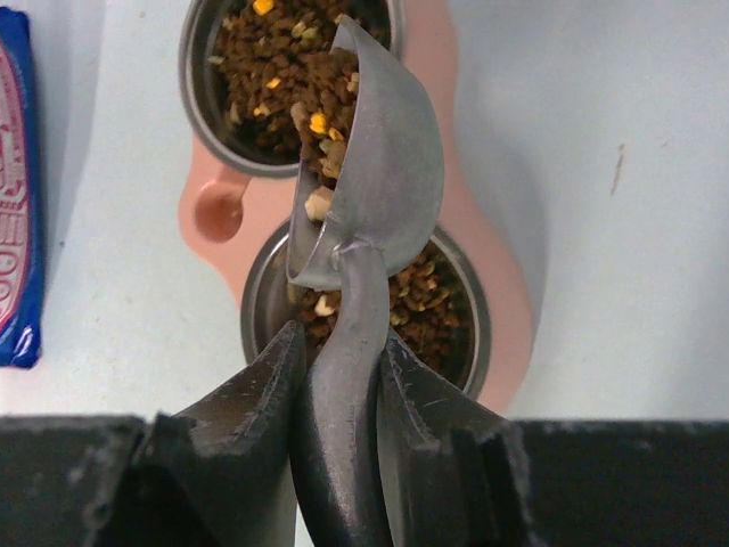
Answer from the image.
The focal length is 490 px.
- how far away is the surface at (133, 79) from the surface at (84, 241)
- About 0.132 metres.
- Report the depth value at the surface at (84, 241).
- About 0.379 metres.
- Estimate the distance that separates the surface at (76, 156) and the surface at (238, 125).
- About 0.182 metres.
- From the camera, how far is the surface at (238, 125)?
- About 0.285 metres.
